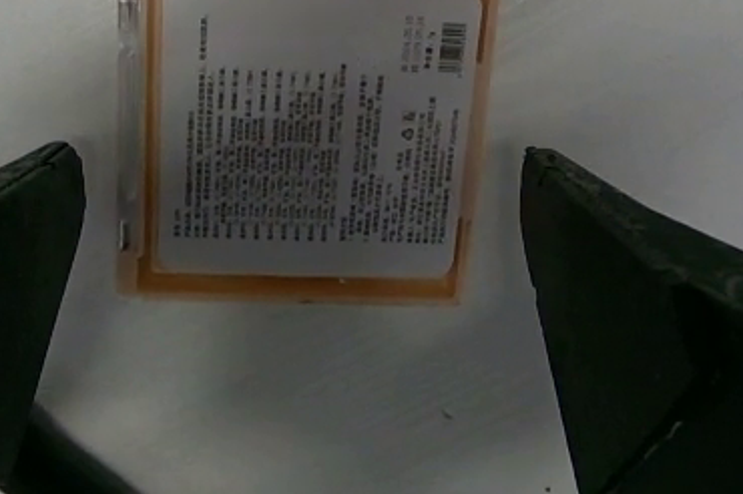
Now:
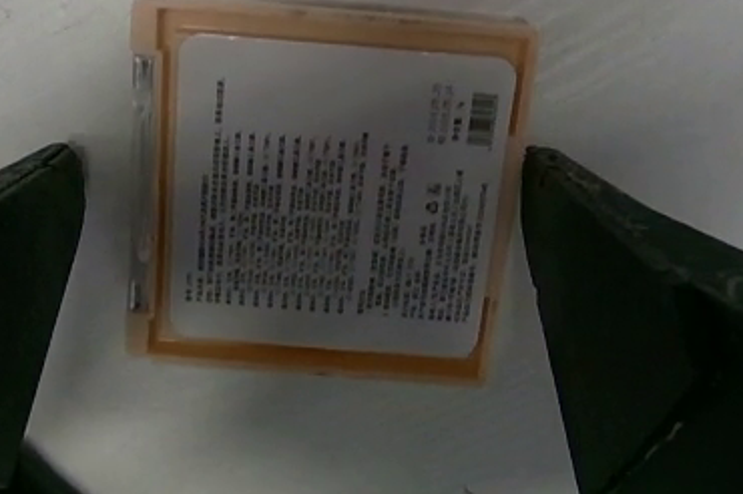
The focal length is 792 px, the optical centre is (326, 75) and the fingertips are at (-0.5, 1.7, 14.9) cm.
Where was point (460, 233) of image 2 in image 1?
[434, 158]
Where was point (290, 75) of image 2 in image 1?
[270, 10]
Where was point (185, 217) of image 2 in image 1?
[172, 154]
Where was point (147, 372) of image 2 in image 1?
[137, 313]
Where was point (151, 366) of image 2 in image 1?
[141, 305]
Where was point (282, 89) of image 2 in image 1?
[263, 24]
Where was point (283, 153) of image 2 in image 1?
[265, 87]
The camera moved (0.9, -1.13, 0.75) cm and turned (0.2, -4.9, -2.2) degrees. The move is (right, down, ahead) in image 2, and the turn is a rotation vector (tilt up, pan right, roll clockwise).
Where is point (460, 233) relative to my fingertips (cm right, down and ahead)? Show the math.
Same point in image 1: (434, 158)
Lens distortion: small
Without the rotation = (434, 158) rotated by (-0.2, 4.9, 2.2) degrees = (501, 168)
Shift in y = 168 − 233 = -65 px
Pixels from centre = 168 − 75 = 93 px
Depth = (focal length × move down − pixels from centre × move ahead) ÷ shift = (792 × (-1.13) − 93 × 0.75) ÷ (-65) = (-894.96 − 69.75) ÷ (-65) = -964.71 ÷ (-65) = 14.8 cm
Right of the camera = (x − centre x) × depth ÷ focal length = (460 − 326) × 14.8 ÷ 792 = 2.5 cm
Down from the camera = (y − centre y) × depth ÷ focal length = (233 − 75) × 14.8 ÷ 792 = 3.0 cm
Offset = (right, down, depth) − fingertips = (2.5, 3.0, 14.8) − (-0.5, 1.7, 14.9) = (3.0, 1.3, -0.1) cm
Between the fingers? maybe
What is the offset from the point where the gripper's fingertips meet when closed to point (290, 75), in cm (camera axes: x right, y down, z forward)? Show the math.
Same point in image 1: (270, 10)
Lens distortion: small
Without the rotation = (270, 10) rotated by (-0.2, 4.9, 2.2) degrees = (340, 12)
Shift in y = 12 − 75 = -63 px
Pixels from centre = 12 − 75 = -63 px
Depth = (focal length × move down − pixels from centre × move ahead) ÷ shift = (792 × (-1.13) − (-63) × 0.75) ÷ (-63) = (-894.96 − (-47.25)) ÷ (-63) = -847.71 ÷ (-63) = 13.5 cm
Right of the camera = (x − centre x) × depth ÷ focal length = (290 − 326) × 13.5 ÷ 792 = -0.6 cm
Down from the camera = (y − centre y) × depth ÷ focal length = (75 − 75) × 13.5 ÷ 792 = 0.0 cm
Offset = (right, down, depth) − fingertips = (-0.6, 0.0, 13.5) − (-0.5, 1.7, 14.9) = (-0.1, -1.7, -1.4) cm
Between the fingers? no
